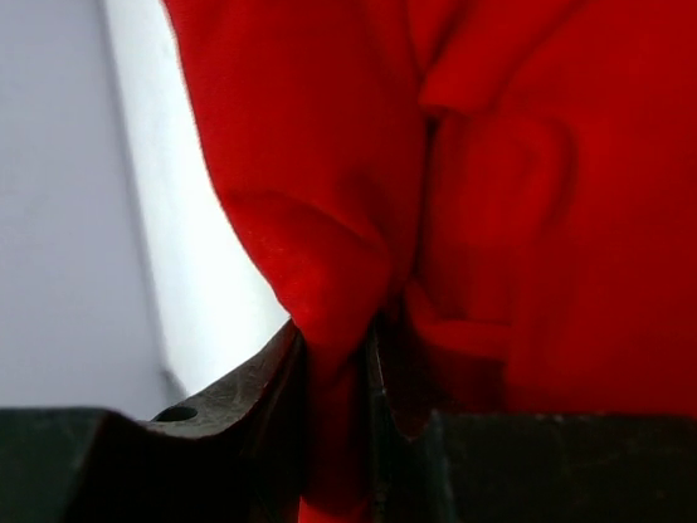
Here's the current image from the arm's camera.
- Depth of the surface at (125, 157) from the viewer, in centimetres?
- 53.0 centimetres
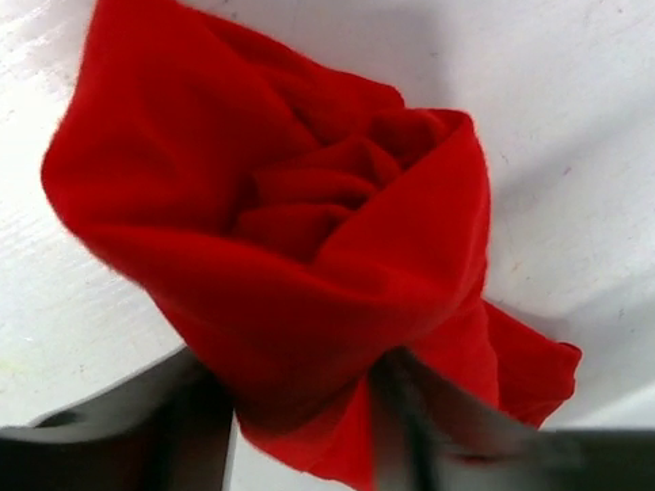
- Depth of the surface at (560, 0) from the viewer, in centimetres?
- 13.1 centimetres
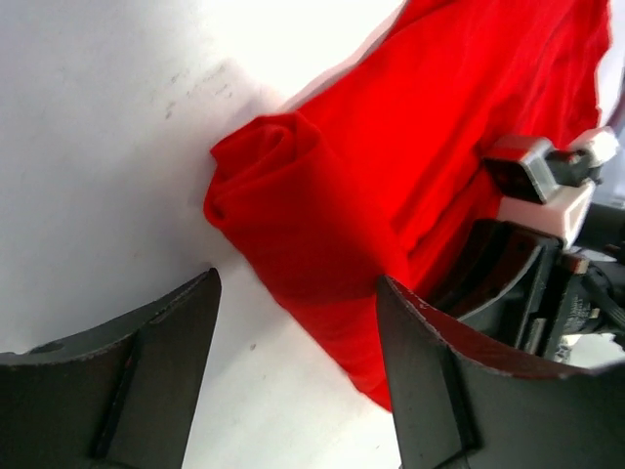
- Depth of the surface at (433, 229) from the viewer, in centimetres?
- 26.0 centimetres
